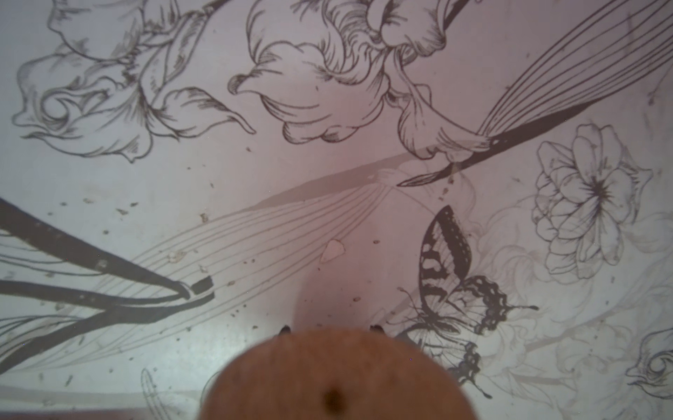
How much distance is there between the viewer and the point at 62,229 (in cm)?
9.1

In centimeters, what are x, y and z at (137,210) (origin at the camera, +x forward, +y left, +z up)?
(9.2, 7.5, -0.2)

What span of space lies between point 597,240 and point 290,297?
0.141m

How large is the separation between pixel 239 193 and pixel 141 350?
7.5 cm

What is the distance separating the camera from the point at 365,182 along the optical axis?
3.83 inches

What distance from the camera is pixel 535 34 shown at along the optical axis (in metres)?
0.095

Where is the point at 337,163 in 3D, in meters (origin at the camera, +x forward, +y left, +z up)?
(0.096, -0.003, 0.016)

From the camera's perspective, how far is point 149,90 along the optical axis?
8.8 cm

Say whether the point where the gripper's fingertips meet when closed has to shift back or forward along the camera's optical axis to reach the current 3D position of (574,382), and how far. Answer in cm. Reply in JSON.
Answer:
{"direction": "forward", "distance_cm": 2.0}

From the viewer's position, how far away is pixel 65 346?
0.096 meters

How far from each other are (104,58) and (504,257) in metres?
0.176

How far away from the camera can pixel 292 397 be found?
0.253ft

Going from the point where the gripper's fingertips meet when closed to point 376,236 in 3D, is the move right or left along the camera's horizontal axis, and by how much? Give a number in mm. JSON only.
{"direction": "right", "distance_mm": 19}

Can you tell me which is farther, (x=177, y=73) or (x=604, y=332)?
(x=604, y=332)

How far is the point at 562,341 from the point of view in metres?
0.112

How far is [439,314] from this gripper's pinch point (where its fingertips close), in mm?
50

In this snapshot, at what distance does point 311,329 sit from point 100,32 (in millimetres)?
132

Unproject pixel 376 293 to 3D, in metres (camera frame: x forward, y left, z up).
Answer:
(0.103, -0.020, -0.036)

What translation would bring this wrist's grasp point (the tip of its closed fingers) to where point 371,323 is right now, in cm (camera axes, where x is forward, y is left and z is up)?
(0.9, -1.7, 0.2)

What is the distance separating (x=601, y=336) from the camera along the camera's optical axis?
0.372 feet

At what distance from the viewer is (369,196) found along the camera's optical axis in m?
0.098

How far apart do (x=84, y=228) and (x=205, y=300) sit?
52 millimetres

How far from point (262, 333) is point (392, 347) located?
55 mm

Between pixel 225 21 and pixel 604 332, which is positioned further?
pixel 604 332
